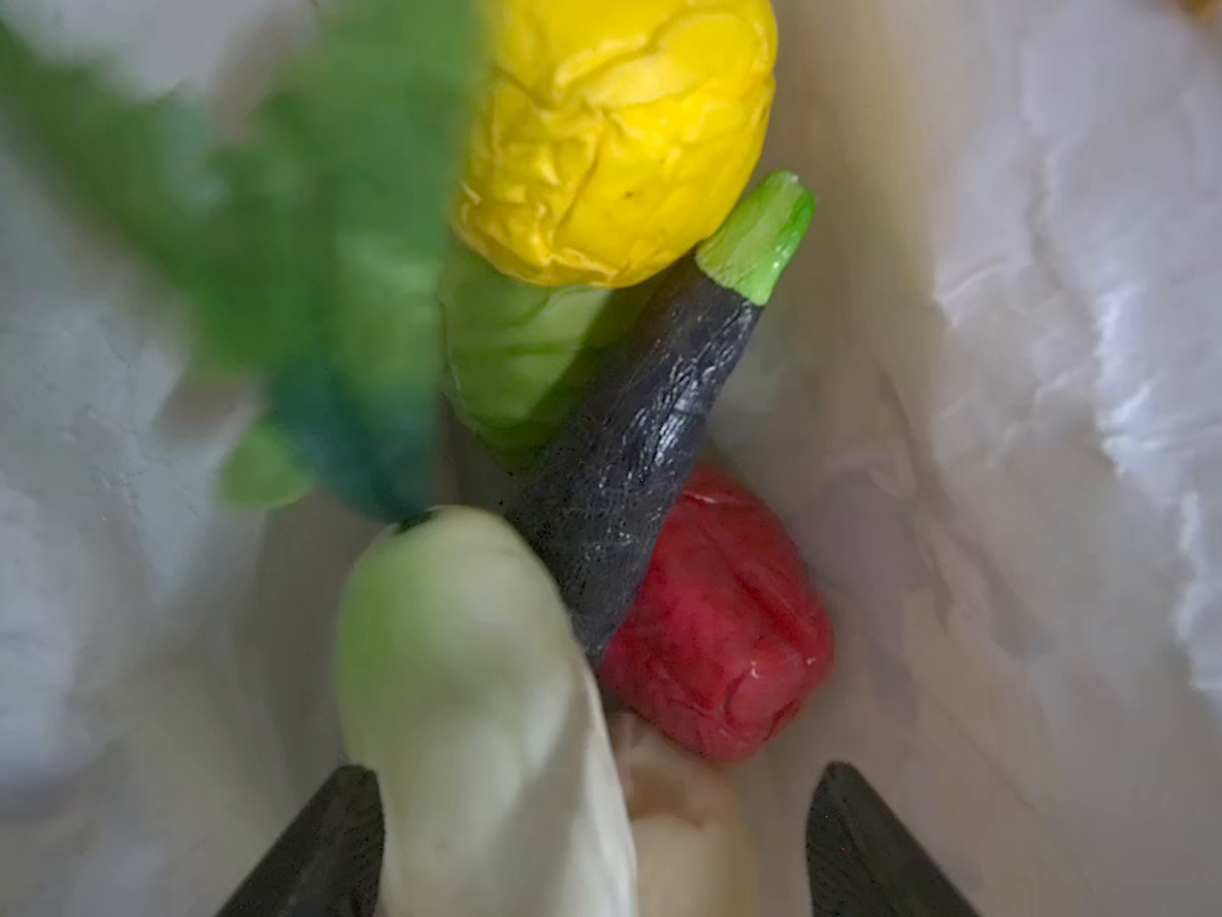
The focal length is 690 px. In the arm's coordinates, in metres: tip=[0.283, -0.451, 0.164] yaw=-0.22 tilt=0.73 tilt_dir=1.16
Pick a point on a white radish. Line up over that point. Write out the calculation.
White radish: pixel (468, 652)
Spot straight below the gripper: (563, 774)
Error right in the picture ≈ -0.016 m
Error up in the picture ≈ 0.018 m
Picture right, in the arm's axes = (cos(yaw), sin(yaw)) = (cos(-0.22), sin(-0.22)) = (0.976, -0.218)
Picture up, in the arm's axes = (-sin(yaw), cos(yaw)) = (0.218, 0.976)
Move = error right · picture right + error up · picture up = -0.016 · (0.976, -0.218) + 0.018 · (0.218, 0.976) = (-0.012, 0.021) m
Target = tip + move = (0.283, -0.451) + (-0.012, 0.021) = (0.271, -0.430) m
Distance to move = √((-0.012)² + 0.021²) = 0.024 m
Lined up to begin with (within 0.02 m)? 0.024 ≥ 0.02, so no
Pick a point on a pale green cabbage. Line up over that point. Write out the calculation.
Pale green cabbage: pixel (522, 353)
Spot straight below the gripper: (563, 774)
Error right in the picture ≈ -0.006 m
Error up in the picture ≈ 0.081 m
Picture right, in the arm's axes = (cos(yaw), sin(yaw)) = (cos(-0.22), sin(-0.22)) = (0.976, -0.218)
Picture up, in the arm's axes = (-sin(yaw), cos(yaw)) = (0.218, 0.976)
Move = error right · picture right + error up · picture up = -0.006 · (0.976, -0.218) + 0.081 · (0.218, 0.976) = (0.012, 0.080) m
Target = tip + move = (0.283, -0.451) + (0.012, 0.080) = (0.295, -0.371) m
Distance to move = √(0.012² + 0.080²) = 0.081 m
Lined up to begin with (within 0.02 m)? 0.081 ≥ 0.02, so no
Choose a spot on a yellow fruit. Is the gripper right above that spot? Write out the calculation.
Yellow fruit: pixel (613, 74)
Spot straight below the gripper: (563, 774)
Error right in the picture ≈ 0.003 m
Error up in the picture ≈ 0.103 m
Picture right, in the arm's axes = (cos(yaw), sin(yaw)) = (cos(-0.22), sin(-0.22)) = (0.976, -0.218)
Picture up, in the arm's axes = (-sin(yaw), cos(yaw)) = (0.218, 0.976)
Move = error right · picture right + error up · picture up = 0.003 · (0.976, -0.218) + 0.103 · (0.218, 0.976) = (0.025, 0.100) m
Target = tip + move = (0.283, -0.451) + (0.025, 0.100) = (0.308, -0.351) m
Distance to move = √(0.025² + 0.100²) = 0.103 m
Lined up (within 0.02 m)? 0.103 ≥ 0.02, so no
